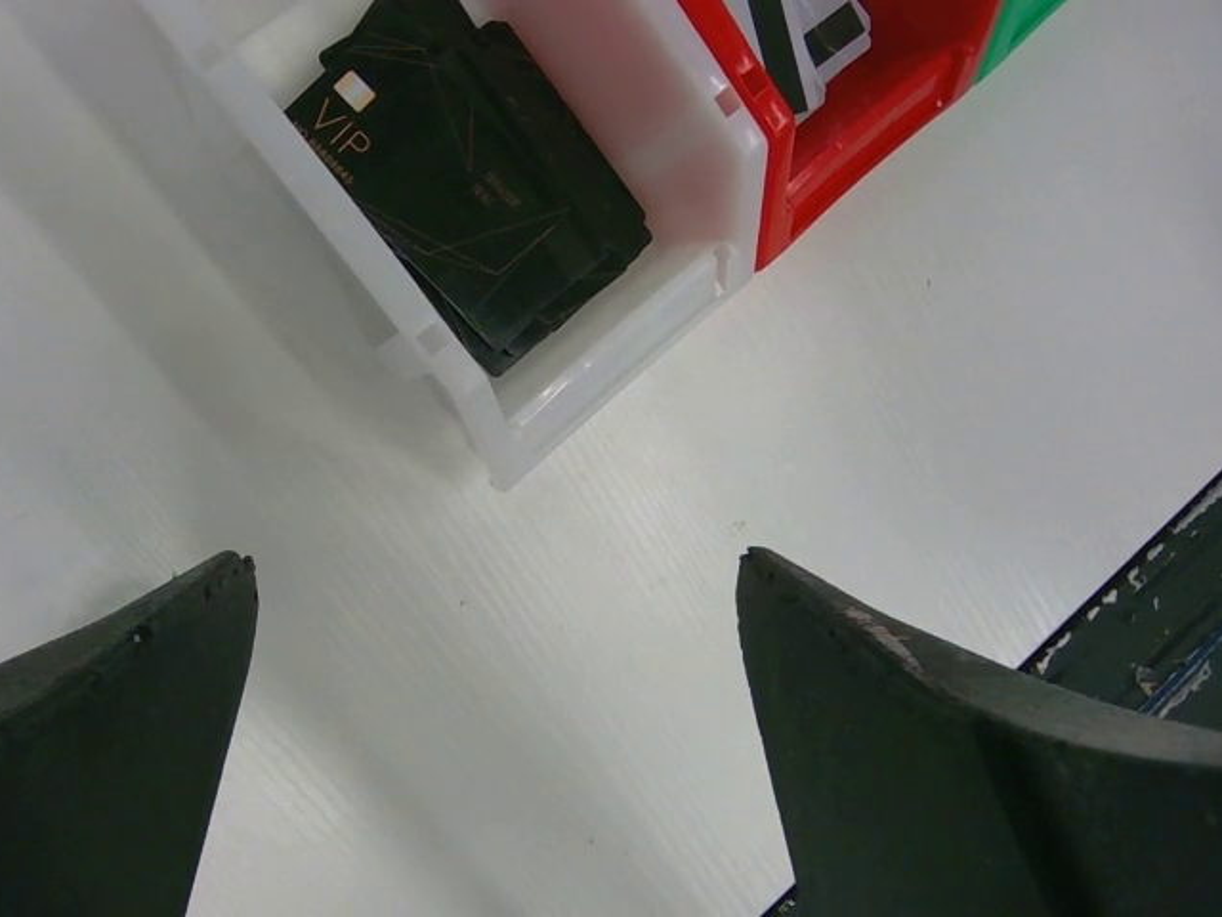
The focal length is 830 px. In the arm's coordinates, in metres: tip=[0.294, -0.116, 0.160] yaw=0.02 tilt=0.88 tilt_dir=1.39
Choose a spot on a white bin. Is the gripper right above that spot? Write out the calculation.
White bin: at (634, 71)
Spot straight below the gripper: (398, 503)
Gap right in the picture ≈ 0.067 m
Gap up in the picture ≈ 0.135 m
Picture right, in the arm's axes = (cos(yaw), sin(yaw)) = (cos(0.02), sin(0.02)) = (1.000, 0.020)
Picture up, in the arm's axes = (-sin(yaw), cos(yaw)) = (-0.020, 1.000)
Move = gap right * picture right + gap up * picture up = 0.067 * (1.000, 0.020) + 0.135 * (-0.020, 1.000) = (0.064, 0.136) m
Target = tip + move = (0.294, -0.116) + (0.064, 0.136) = (0.358, 0.020) m
Length of the move = sqrt(0.064^2 + 0.136^2) = 0.150 m
Lined up (within 0.02 m)? 0.150 >= 0.02, so no
